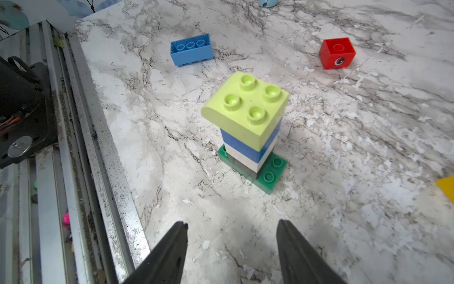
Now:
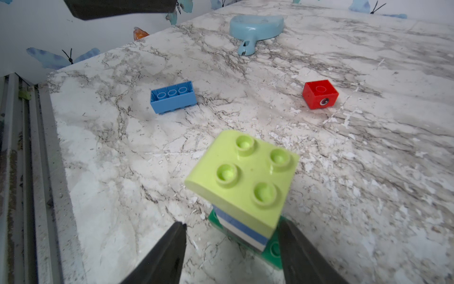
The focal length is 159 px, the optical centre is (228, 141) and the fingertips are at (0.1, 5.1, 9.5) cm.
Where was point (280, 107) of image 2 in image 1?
[294, 65]
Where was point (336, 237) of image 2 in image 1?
[321, 178]
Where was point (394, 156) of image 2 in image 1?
[396, 119]
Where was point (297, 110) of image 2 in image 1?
[310, 69]
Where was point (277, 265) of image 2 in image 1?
[269, 188]
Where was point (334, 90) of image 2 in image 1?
[352, 49]
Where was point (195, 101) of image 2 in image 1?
[212, 55]
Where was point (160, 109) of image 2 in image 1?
[179, 61]
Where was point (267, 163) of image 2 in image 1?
[263, 96]
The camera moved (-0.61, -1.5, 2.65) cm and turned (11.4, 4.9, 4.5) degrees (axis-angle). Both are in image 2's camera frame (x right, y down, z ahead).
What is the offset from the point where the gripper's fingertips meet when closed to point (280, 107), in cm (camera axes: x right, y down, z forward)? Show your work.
Match in image 1: (294, 65)
Lens distortion: small, but non-square pixels can throw off triangulation
Depth by eye ≈ 23.1 cm
Right of the camera ≈ 7.6 cm
Down from the camera ≈ -4.6 cm
Offset = (right, down, depth) - fingertips = (7.6, -4.6, 23.1) - (0.1, 5.1, 9.5) = (7.5, -9.7, 13.6) cm
Is that point where the fingertips would close? no
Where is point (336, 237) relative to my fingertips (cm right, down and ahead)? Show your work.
Match in image 1: (321, 178)
Lens distortion: small, but non-square pixels can throw off triangulation
Depth by eye ≈ 13.1 cm
Right of the camera ≈ 8.9 cm
Down from the camera ≈ 7.5 cm
Offset = (right, down, depth) - fingertips = (8.9, 7.5, 13.1) - (0.1, 5.1, 9.5) = (8.8, 2.4, 3.6) cm
Is that point where the fingertips would close? no
